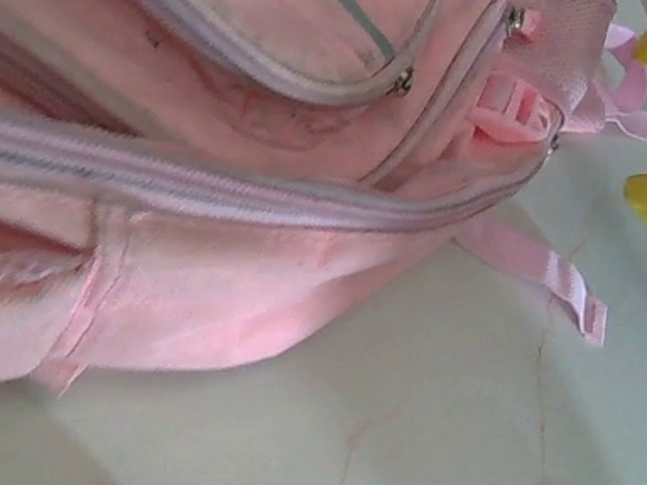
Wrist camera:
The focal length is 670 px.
Is it more than 20 cm from the camera to point (445, 326)? Answer yes or no.
Yes.

Is it more than 30 cm from the camera to point (44, 403)? Answer yes or no.
No.

Is it more than 10 cm from the camera to point (429, 9)? Answer yes or no.
Yes.

Is it more than 10 cm from the camera to point (184, 129)? Answer yes or no.
Yes.

Is it more than 8 cm from the camera to point (227, 228)? Answer yes or no.
Yes.

Is it more than 27 cm from the camera to point (127, 24)? Answer yes or no.
No.

In this picture, how far from the camera is point (436, 29)?
Approximately 24.7 cm.

